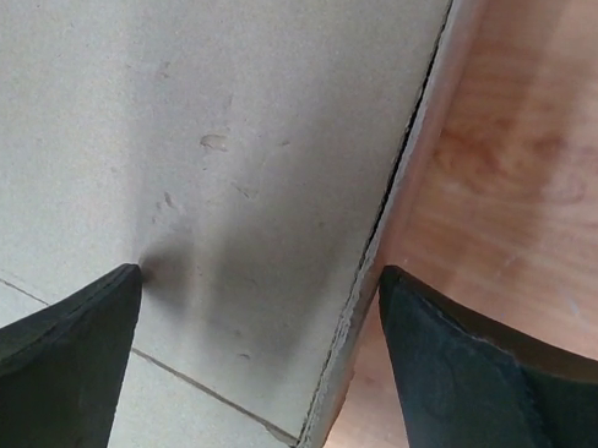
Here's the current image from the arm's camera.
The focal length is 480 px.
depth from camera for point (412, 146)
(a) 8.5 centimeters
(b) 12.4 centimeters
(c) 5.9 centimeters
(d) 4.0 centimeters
b
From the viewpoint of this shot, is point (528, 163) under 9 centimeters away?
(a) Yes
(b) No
b
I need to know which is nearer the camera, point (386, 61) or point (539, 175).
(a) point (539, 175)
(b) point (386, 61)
b
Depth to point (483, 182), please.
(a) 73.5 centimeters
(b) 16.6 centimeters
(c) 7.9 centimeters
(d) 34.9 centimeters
b
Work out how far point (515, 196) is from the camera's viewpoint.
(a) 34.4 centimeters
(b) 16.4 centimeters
b
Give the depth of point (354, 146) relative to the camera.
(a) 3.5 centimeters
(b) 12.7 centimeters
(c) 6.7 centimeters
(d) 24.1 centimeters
b
